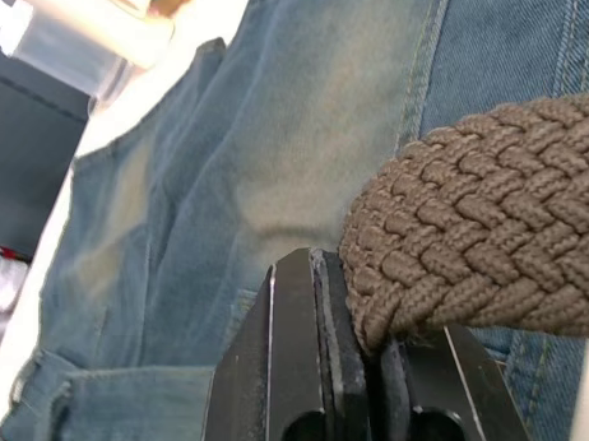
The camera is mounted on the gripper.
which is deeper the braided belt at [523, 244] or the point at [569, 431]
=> The point at [569, 431]
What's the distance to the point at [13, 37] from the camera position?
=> About 613 mm
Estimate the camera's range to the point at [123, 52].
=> About 594 mm
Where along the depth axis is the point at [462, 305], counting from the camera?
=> About 59 mm
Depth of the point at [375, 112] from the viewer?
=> About 229 mm
